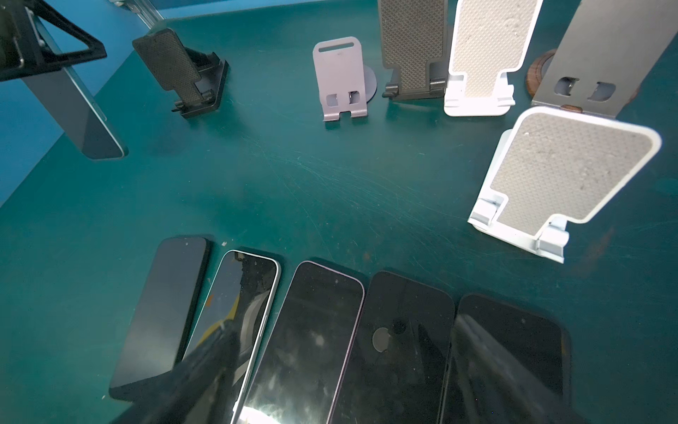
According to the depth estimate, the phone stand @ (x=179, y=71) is 35.0 cm from the camera.
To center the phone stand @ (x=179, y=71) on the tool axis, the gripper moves 23.3 cm to the left and 8.2 cm up.
